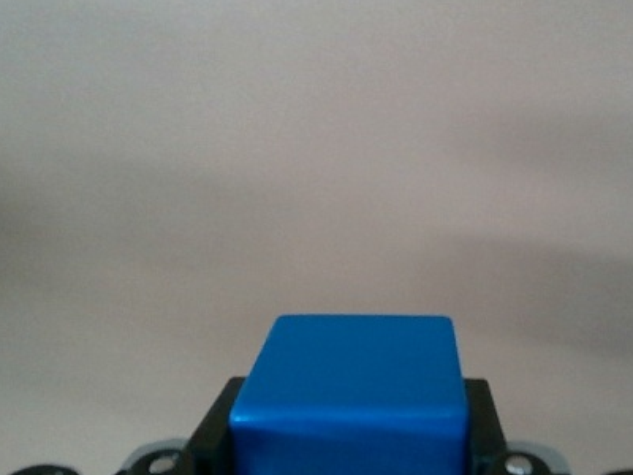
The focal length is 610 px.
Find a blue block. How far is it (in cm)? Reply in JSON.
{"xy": [352, 409], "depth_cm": 12.7}
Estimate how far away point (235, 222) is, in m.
0.369
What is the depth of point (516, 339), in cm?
36.8
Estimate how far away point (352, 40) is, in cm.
33.2
